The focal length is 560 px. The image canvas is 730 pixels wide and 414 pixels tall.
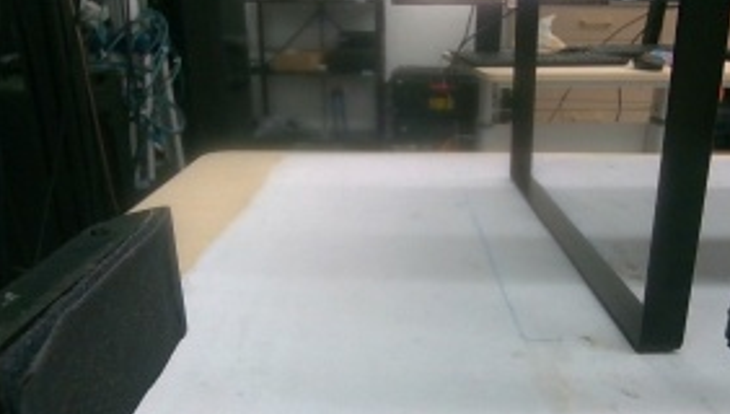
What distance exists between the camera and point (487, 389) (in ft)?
0.575

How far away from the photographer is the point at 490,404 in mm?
168

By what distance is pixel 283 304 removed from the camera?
22.8 centimetres

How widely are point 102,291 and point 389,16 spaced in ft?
9.971

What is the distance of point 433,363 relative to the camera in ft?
0.618

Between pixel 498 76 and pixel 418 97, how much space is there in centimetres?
124.2

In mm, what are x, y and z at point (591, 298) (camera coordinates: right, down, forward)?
(92, 37, 225)

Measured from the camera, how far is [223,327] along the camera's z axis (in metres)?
0.213

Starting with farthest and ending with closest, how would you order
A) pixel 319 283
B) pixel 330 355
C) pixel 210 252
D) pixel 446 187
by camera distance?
pixel 446 187 → pixel 210 252 → pixel 319 283 → pixel 330 355

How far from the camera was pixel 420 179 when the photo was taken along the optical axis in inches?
15.02

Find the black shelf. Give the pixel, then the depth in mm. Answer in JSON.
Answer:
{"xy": [674, 109], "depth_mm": 157}

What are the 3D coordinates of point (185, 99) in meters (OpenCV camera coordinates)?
(-0.705, -0.425, 2.243)

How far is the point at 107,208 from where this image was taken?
1.133m

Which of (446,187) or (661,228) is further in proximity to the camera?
(446,187)

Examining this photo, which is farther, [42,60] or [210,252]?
[42,60]

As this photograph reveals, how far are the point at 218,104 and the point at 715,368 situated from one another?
2227 mm

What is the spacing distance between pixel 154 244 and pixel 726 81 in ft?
4.933

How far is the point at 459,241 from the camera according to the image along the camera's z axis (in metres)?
0.283
